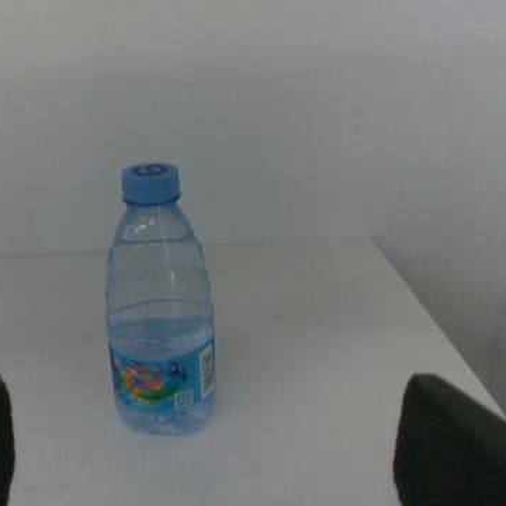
Lengthwise, the bottle seen at (160, 323) comes in at around 16.6 cm.
To grasp the bottle seen at (160, 323), the gripper must open about 6.2 cm.
Measured from the camera, the bottle seen at (160, 323) is 36.3 cm away.
